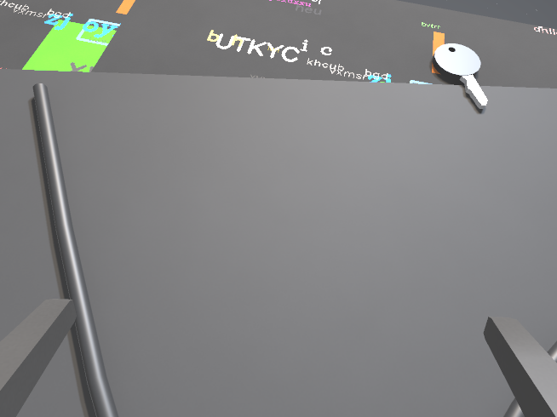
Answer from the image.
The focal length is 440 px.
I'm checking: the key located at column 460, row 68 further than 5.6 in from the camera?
Yes

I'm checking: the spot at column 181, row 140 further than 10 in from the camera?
No

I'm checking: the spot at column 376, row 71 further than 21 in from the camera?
No

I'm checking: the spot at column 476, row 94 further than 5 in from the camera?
Yes

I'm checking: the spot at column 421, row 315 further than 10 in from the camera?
No

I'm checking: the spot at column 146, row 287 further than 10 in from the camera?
No

